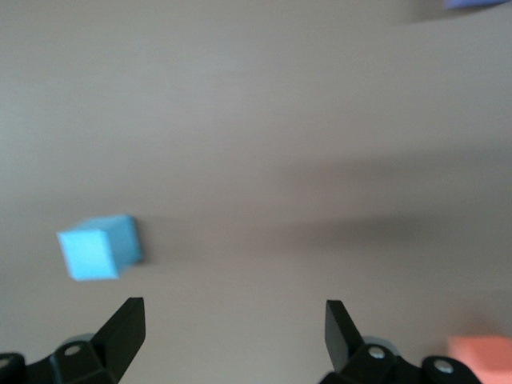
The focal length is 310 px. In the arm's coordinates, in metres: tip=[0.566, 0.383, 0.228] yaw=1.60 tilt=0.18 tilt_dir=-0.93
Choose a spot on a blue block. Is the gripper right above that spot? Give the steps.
Blue block: at (100, 246)
Where the gripper would land: (274, 200)
Gap right in the picture ≈ -0.205 m
Gap up in the picture ≈ -0.047 m
Picture right, in the arm's axes = (cos(yaw), sin(yaw)) = (cos(1.60), sin(1.60)) = (-0.029, 1.000)
Picture up, in the arm's axes = (-sin(yaw), cos(yaw)) = (-1.000, -0.029)
Move = gap right × picture right + gap up × picture up = -0.205 × (-0.029, 1.000) + (-0.047) × (-1.000, -0.029) = (0.053, -0.204) m
Target = tip + move = (0.566, 0.383) + (0.053, -0.204) = (0.619, 0.179) m
Distance to move = √(0.053² + (-0.204)²) = 0.211 m
Lined up (within 0.02 m)? 0.211 ≥ 0.02, so no
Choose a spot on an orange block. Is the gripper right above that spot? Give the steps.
Orange block: at (486, 354)
Where the gripper would land: (274, 200)
Gap right in the picture ≈ 0.259 m
Gap up in the picture ≈ -0.182 m
Picture right, in the arm's axes = (cos(yaw), sin(yaw)) = (cos(1.60), sin(1.60)) = (-0.029, 1.000)
Picture up, in the arm's axes = (-sin(yaw), cos(yaw)) = (-1.000, -0.029)
Move = gap right × picture right + gap up × picture up = 0.259 × (-0.029, 1.000) + (-0.182) × (-1.000, -0.029) = (0.174, 0.264) m
Target = tip + move = (0.566, 0.383) + (0.174, 0.264) = (0.740, 0.647) m
Distance to move = √(0.174² + 0.264²) = 0.316 m
Lined up (within 0.02 m)? 0.316 ≥ 0.02, so no
